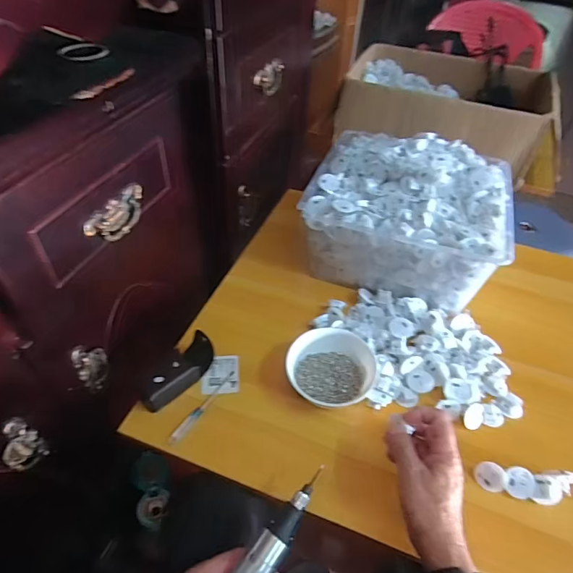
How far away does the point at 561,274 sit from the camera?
0.67m

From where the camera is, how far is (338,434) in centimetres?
52.1

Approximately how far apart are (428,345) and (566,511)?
0.23 metres

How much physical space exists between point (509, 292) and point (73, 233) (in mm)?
646

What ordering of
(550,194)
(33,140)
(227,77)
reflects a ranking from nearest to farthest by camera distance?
(33,140) < (227,77) < (550,194)

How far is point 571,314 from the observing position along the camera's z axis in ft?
2.08

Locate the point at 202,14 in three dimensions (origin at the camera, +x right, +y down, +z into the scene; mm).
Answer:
(-96, -313, 480)

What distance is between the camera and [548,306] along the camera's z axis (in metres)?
0.65

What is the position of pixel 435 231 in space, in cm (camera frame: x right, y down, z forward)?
(21.4, -7.9, 59.7)

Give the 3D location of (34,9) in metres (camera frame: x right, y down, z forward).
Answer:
(-0.174, -0.191, 0.288)

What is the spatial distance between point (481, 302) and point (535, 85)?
587 mm

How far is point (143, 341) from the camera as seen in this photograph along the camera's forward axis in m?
0.69

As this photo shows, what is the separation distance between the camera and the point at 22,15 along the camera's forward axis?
0.28m

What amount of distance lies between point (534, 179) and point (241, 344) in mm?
788

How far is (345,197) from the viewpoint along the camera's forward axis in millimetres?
644

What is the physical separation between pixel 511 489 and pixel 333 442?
20.5cm

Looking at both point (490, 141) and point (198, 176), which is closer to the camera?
point (198, 176)

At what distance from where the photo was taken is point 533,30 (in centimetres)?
133.3

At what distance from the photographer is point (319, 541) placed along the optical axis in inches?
35.13

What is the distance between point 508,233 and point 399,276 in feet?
0.52

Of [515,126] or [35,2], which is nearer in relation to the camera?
[35,2]

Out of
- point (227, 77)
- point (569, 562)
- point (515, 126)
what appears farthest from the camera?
point (515, 126)

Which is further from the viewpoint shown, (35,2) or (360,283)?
(360,283)
